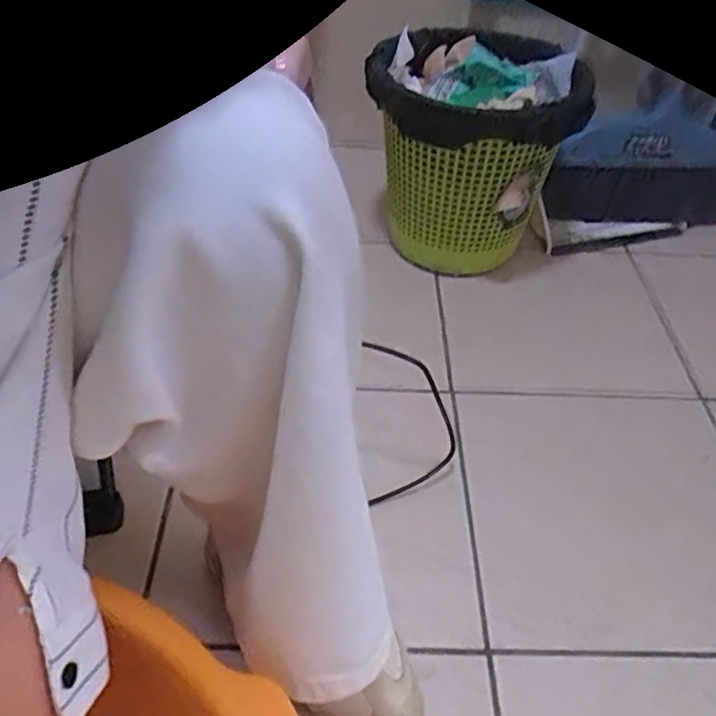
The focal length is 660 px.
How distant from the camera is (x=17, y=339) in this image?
249 millimetres

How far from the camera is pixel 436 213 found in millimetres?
890

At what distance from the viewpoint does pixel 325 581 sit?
321 mm

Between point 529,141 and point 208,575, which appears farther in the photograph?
point 529,141

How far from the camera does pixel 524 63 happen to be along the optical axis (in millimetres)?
1007

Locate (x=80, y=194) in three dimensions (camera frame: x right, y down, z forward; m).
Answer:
(-0.102, -0.060, 0.241)

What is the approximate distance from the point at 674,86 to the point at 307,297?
47.22 inches

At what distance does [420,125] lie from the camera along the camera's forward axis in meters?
0.848

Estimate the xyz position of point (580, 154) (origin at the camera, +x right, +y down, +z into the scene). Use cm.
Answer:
(44.4, -40.7, 131.6)

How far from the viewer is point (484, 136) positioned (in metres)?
0.821

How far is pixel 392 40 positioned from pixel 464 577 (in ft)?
2.362

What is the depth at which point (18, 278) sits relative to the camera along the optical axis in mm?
241

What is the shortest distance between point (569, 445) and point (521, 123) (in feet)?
1.277

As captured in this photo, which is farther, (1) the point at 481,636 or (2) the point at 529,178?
(2) the point at 529,178

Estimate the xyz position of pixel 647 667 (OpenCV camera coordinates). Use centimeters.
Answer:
(25.1, 26.8, 57.0)

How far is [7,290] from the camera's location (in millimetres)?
241

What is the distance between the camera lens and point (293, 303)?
24.6 cm

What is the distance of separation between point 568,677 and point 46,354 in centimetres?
51.0

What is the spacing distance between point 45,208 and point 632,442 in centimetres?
68.8

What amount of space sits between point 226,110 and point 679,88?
1.185 meters

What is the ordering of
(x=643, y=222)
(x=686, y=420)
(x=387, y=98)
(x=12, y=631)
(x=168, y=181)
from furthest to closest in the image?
(x=643, y=222), (x=387, y=98), (x=686, y=420), (x=12, y=631), (x=168, y=181)

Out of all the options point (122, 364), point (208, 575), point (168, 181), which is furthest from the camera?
point (208, 575)

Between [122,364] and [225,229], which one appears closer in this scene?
[225,229]
